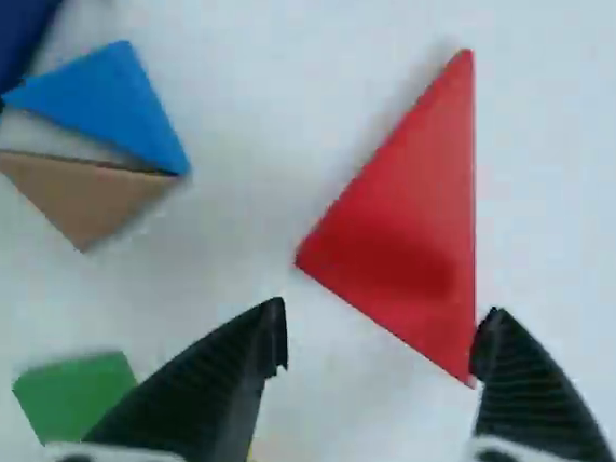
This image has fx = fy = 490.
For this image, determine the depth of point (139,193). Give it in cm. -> Point (139,193) sits 13.2 centimeters from the camera.
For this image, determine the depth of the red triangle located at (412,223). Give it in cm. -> The red triangle located at (412,223) sits 13.6 centimeters from the camera.
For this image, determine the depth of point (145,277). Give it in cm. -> Point (145,277) sits 14.8 centimeters from the camera.
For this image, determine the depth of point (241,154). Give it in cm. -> Point (241,154) sits 13.2 centimeters from the camera.
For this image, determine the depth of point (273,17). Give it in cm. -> Point (273,17) sits 11.9 centimeters from the camera.
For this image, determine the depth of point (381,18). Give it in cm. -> Point (381,18) sits 11.8 centimeters from the camera.
